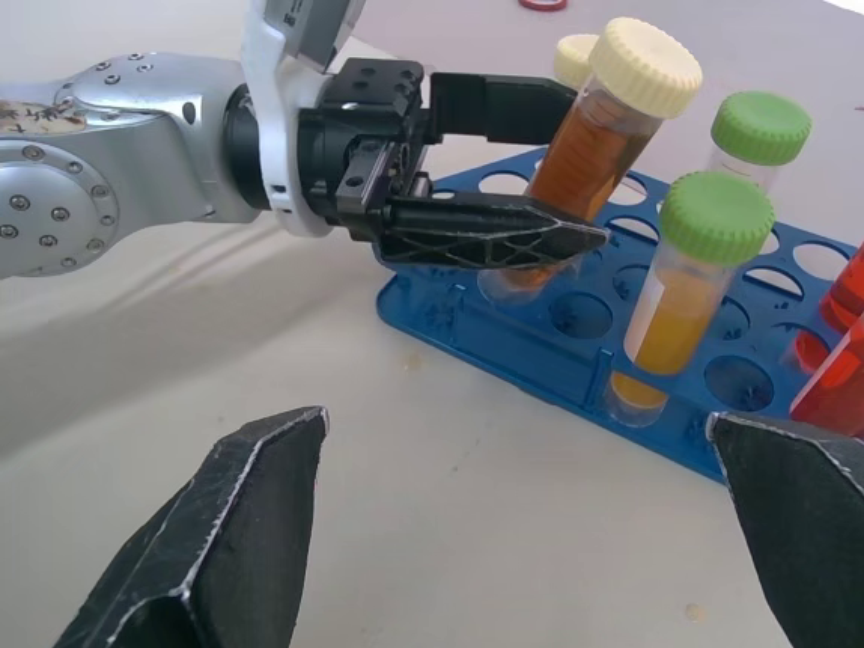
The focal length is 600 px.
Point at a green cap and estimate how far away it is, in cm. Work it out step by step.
Position in the image: (760, 127)
Endpoints: (718, 110), (803, 145)
Apparent size = sqrt((803 - 718)**2 + (145 - 110)**2) = 92 px
True size ~ 3.3 cm
Distance from the camera = focal length * true size / apparent size = 600 * 3.3 / 92 = 21.5 cm
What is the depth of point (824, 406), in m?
0.211
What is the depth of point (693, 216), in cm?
18.0
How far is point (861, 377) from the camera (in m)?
0.194
